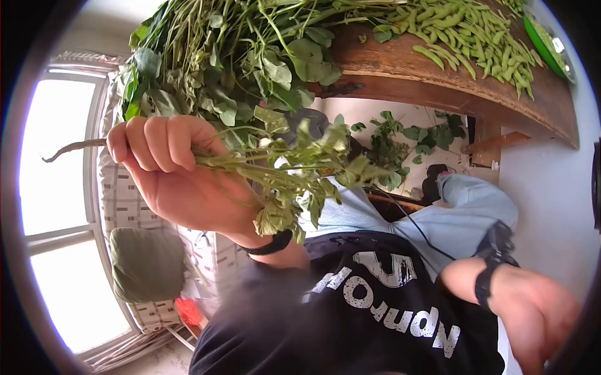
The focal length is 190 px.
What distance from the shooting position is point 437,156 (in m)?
0.907

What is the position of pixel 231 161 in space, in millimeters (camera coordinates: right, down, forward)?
(-57, -17, 123)

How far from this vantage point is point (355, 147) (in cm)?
102.1

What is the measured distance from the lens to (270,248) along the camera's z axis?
0.715 ft

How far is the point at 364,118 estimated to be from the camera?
0.987 metres

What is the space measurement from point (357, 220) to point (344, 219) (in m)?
0.032

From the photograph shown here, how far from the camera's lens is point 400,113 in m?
0.932

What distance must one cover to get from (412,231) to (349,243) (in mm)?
192

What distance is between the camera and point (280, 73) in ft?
0.691

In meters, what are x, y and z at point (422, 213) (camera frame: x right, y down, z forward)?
(0.312, 0.078, 0.488)

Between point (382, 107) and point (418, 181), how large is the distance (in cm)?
45.4

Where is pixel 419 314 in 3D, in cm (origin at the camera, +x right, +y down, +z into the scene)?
(13.1, 15.9, 17.1)

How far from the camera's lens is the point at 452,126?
0.847 metres

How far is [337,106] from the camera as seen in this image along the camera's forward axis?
3.420ft

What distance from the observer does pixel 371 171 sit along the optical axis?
9.15 inches

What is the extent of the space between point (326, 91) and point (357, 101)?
720 millimetres

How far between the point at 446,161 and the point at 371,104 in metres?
0.536
